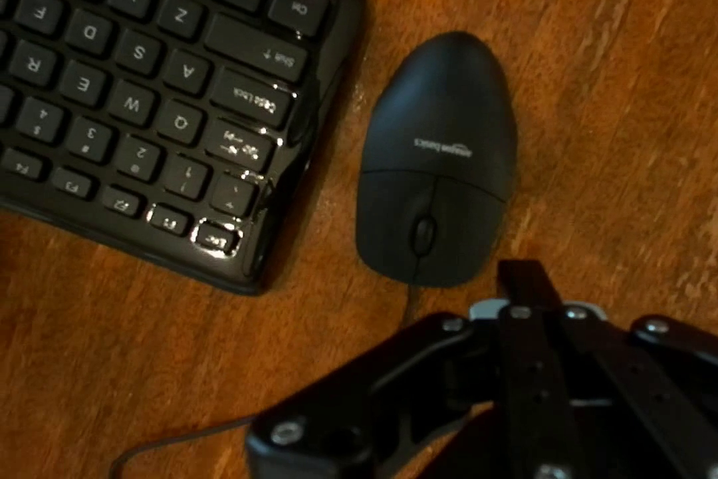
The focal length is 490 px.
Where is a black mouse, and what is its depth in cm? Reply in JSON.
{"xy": [439, 159], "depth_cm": 18.1}
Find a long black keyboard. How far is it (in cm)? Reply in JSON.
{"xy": [133, 126], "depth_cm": 18.8}
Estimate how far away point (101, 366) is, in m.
0.219
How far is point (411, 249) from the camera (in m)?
0.195
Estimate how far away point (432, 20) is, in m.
0.207
